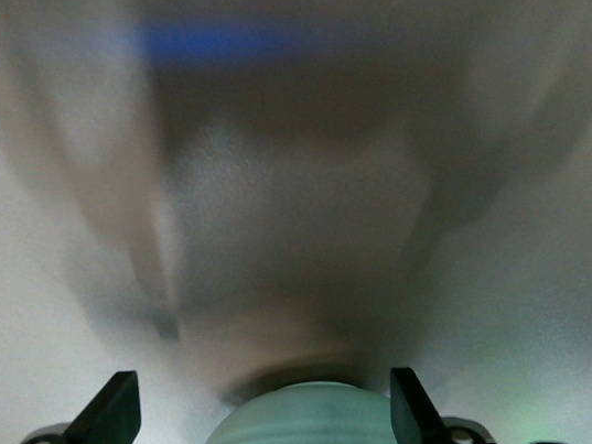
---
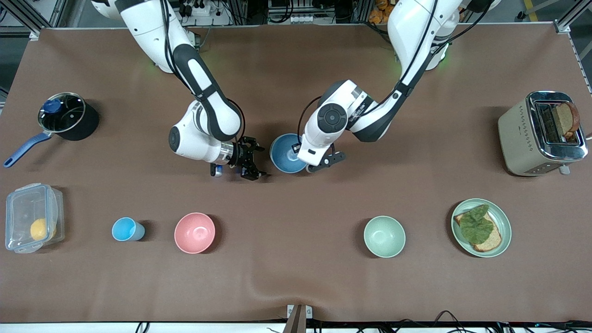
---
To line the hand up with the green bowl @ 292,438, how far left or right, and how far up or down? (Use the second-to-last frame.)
right: 1.0 cm, then down: 2.2 cm
